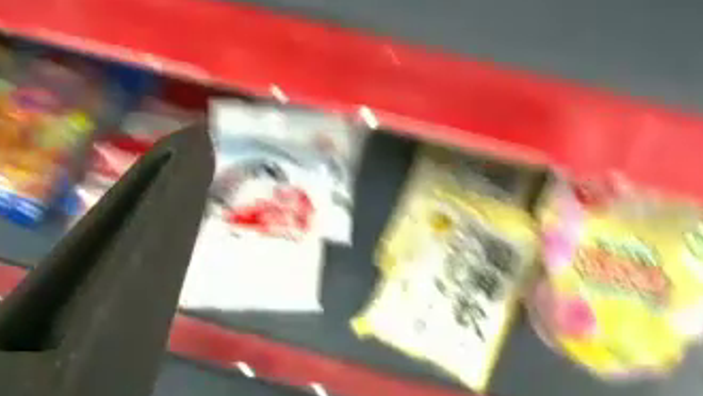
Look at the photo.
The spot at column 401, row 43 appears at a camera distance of 30.9 cm.
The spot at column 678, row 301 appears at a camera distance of 55.7 cm.
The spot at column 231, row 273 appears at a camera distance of 71.1 cm.
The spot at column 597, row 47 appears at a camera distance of 30.7 cm.
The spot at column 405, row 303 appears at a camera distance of 68.4 cm.
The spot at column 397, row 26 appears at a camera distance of 31.5 cm.
